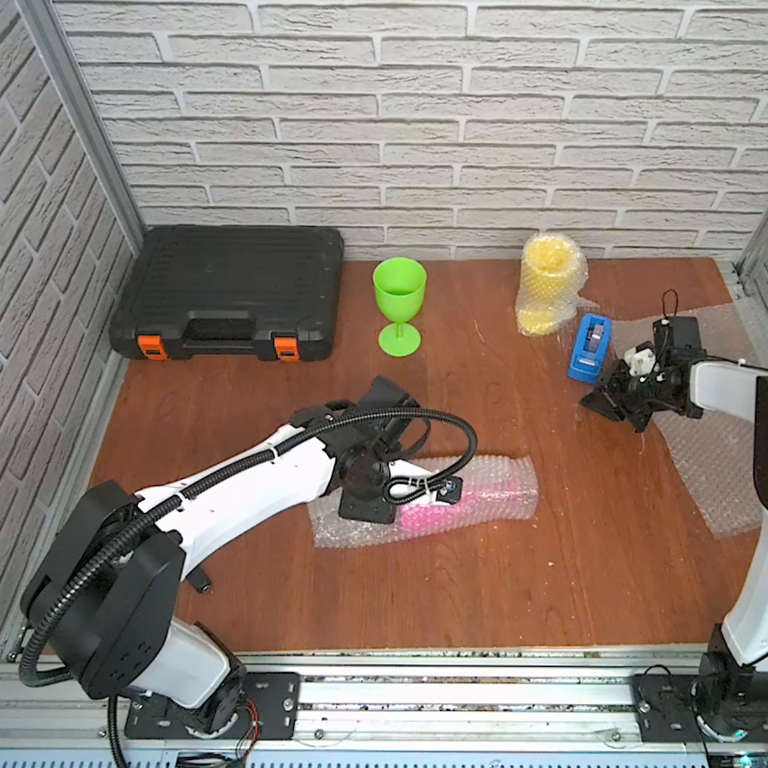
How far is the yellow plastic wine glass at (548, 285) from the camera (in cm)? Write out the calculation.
Actual size ≈ 17.4 cm
Edges: (545, 333), (551, 237)
Size in pixels = √((551 − 545)² + (333 − 237)²) = 96 px
Focal length ≈ 630 px
Distance from the camera = focal length × actual size ÷ size in pixels = 630 × 17.4 ÷ 96 = 114.2 cm
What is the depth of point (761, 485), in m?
0.584
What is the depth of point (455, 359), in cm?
108.9
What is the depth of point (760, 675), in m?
0.646
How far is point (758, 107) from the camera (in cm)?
101.2
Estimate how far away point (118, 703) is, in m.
0.735
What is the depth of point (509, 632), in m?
0.814
